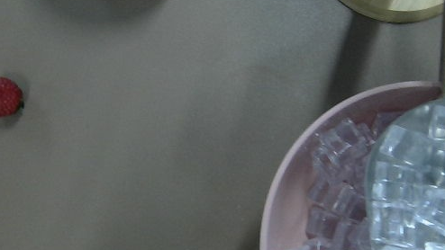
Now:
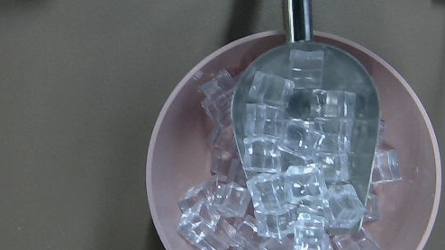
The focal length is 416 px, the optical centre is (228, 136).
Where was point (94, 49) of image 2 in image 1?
[184, 79]
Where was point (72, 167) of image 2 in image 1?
[145, 208]
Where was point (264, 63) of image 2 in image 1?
[409, 118]
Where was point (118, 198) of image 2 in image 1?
[193, 249]
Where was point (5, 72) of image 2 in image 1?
[85, 94]
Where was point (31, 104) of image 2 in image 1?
[108, 132]
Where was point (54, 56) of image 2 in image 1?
[140, 82]
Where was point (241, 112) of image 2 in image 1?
[373, 171]
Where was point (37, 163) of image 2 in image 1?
[106, 198]
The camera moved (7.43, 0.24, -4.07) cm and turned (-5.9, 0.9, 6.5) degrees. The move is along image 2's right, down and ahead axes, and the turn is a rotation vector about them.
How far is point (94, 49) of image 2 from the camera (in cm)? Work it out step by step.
Same point in image 1: (184, 79)
Lens distortion: small
Without the rotation = (184, 79) rotated by (5.9, -0.9, -6.5) degrees = (168, 40)
Shift in x = 168 - 94 = 74 px
Pixels from centre = 168 - 228 = -60 px
Depth = (focal length · move right - pixels from centre · move ahead) / shift = (416 · 7.43 - (-60) · (-4.07)) / 74 = (3090.88 - 244.2) / 74 = 2846.68 / 74 = 38.5 cm
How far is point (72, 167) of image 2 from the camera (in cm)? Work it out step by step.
Same point in image 1: (145, 208)
Lens distortion: small
Without the rotation = (145, 208) rotated by (5.9, -0.9, -6.5) degrees = (146, 174)
Shift in x = 146 - 72 = 74 px
Pixels from centre = 146 - 228 = -82 px
Depth = (focal length · move right - pixels from centre · move ahead) / shift = (416 · 7.43 - (-82) · (-4.07)) / 74 = (3090.88 - 333.74) / 74 = 2757.14 / 74 = 37.3 cm
